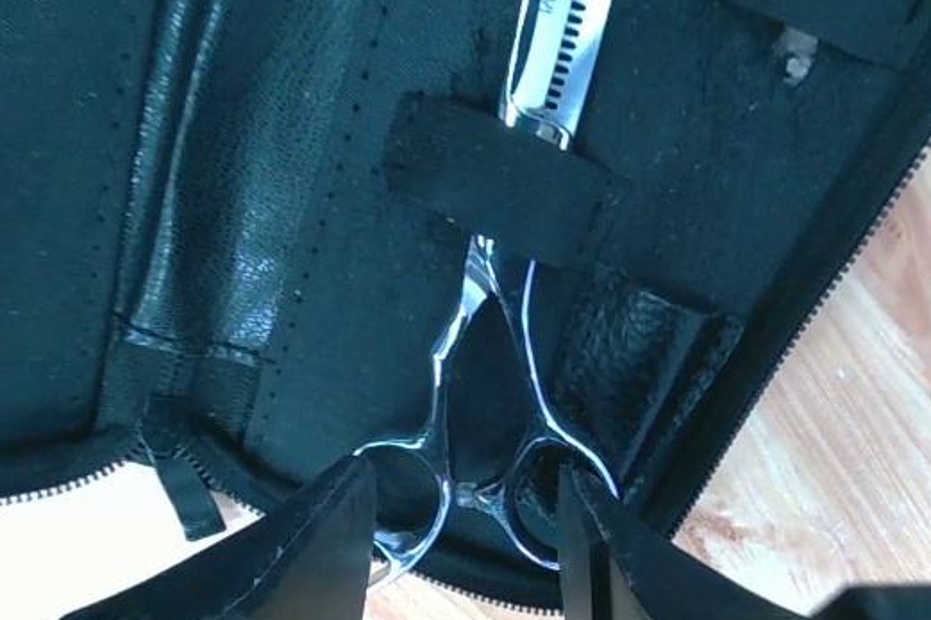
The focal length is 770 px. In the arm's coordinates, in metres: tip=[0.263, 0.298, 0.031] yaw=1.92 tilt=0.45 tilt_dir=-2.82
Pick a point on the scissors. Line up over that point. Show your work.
Scissors: at (565, 0)
Where the gripper would land: (462, 470)
Gap right in the picture ≈ 0.019 m
Gap up in the picture ≈ 0.084 m
Picture right, in the arm's axes = (cos(yaw), sin(yaw)) = (cos(1.92), sin(1.92)) = (-0.342, 0.940)
Picture up, in the arm's axes = (-sin(yaw), cos(yaw)) = (-0.940, -0.342)
Move = gap right × picture right + gap up × picture up = 0.019 × (-0.342, 0.940) + 0.084 × (-0.940, -0.342) = (-0.085, -0.011) m
Goal = tip + move = (0.263, 0.298) + (-0.085, -0.011) = (0.178, 0.287) m
Length of the move = √((-0.085)² + (-0.011)²) = 0.086 m
Lined up already (within 0.02 m)? 0.086 ≥ 0.02, so no
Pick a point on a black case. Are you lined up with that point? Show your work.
Black case: at (129, 175)
Where the gripper would land: (462, 470)
Gap right in the picture ≈ -0.056 m
Gap up in the picture ≈ 0.058 m
Picture right, in the arm's axes = (cos(yaw), sin(yaw)) = (cos(1.92), sin(1.92)) = (-0.342, 0.940)
Picture up, in the arm's axes = (-sin(yaw), cos(yaw)) = (-0.940, -0.342)
Move = gap right × picture right + gap up × picture up = -0.056 × (-0.342, 0.940) + 0.058 × (-0.940, -0.342) = (-0.035, -0.072) m
Goal = tip + move = (0.263, 0.298) + (-0.035, -0.072) = (0.228, 0.226) m
Length of the move = √((-0.035)² + (-0.072)²) = 0.080 m
Lined up (within 0.02 m)? 0.080 ≥ 0.02, so no
